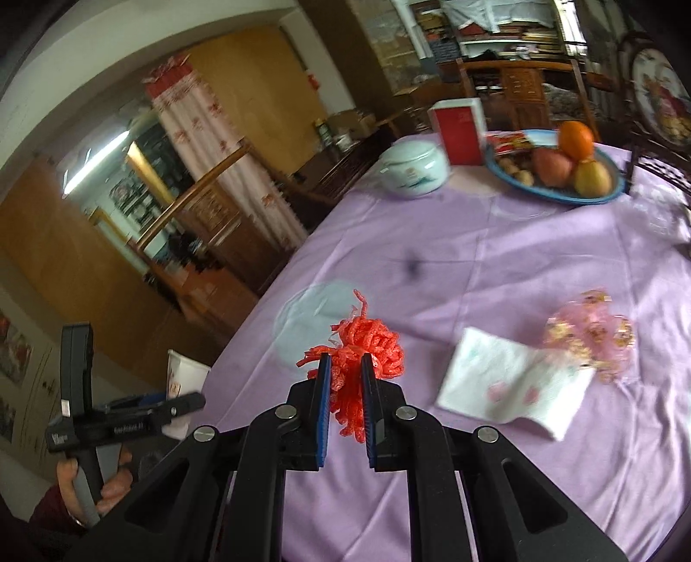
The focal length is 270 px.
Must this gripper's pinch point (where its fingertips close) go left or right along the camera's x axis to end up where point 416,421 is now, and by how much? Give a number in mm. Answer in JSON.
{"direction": "right", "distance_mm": 19}

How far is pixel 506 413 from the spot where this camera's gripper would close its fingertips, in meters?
0.174

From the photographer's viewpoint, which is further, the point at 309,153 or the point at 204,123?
the point at 309,153

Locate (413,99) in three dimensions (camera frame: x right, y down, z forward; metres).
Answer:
(0.542, -1.595, 1.707)

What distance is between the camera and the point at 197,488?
42 millimetres

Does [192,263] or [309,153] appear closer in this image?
[309,153]

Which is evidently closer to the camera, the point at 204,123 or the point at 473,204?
the point at 473,204

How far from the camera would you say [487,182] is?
422 millimetres

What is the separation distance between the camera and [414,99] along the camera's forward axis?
5.566ft

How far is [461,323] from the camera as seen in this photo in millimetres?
281

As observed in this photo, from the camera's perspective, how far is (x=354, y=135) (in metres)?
1.954

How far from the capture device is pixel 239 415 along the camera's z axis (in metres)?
0.314

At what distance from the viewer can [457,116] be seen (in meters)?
0.407

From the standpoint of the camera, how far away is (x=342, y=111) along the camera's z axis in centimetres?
205.7

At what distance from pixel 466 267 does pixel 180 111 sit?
182.5 cm

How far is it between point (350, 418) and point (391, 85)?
241.8 cm

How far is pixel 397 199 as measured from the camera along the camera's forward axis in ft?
1.600

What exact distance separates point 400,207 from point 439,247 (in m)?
0.141

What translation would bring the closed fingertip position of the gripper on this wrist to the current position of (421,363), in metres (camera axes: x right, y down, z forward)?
(0.079, 0.038, 0.144)

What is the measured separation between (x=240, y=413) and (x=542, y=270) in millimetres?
440

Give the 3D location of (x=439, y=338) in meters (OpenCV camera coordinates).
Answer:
(0.102, 0.050, 0.281)

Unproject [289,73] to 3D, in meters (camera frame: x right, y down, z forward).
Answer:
(-0.505, -1.906, 1.673)

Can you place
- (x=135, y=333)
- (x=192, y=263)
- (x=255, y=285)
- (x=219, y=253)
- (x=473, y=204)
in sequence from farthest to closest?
(x=192, y=263) > (x=135, y=333) > (x=255, y=285) > (x=219, y=253) > (x=473, y=204)

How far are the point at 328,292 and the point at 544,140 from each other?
1.739ft

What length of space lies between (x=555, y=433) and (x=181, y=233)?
13.071ft

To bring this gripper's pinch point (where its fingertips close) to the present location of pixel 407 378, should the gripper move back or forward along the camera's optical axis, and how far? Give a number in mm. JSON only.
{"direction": "forward", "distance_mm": 139}

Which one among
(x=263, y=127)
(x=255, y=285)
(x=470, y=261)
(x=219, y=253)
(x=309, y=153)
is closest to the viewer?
(x=470, y=261)
